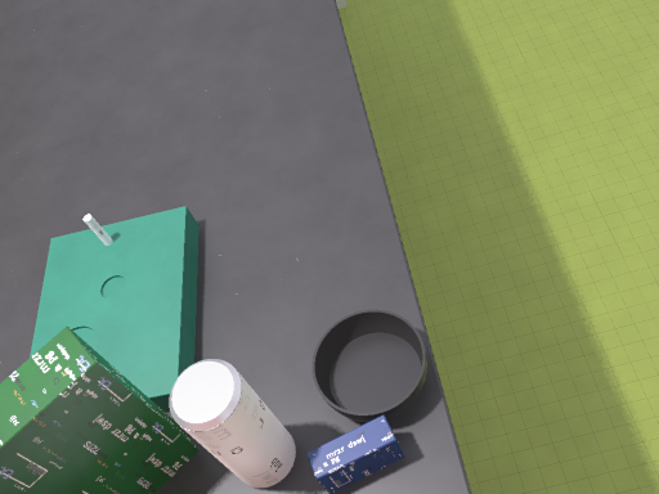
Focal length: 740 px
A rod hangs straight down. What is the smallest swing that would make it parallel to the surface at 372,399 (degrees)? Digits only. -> 90
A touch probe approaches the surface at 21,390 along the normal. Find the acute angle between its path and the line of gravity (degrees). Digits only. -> 0
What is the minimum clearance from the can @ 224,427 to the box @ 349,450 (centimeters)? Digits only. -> 2.1
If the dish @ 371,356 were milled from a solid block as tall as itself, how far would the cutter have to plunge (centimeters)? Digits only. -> 2.8
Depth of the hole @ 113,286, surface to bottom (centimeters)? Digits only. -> 0.3
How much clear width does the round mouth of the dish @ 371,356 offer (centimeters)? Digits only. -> 8.9
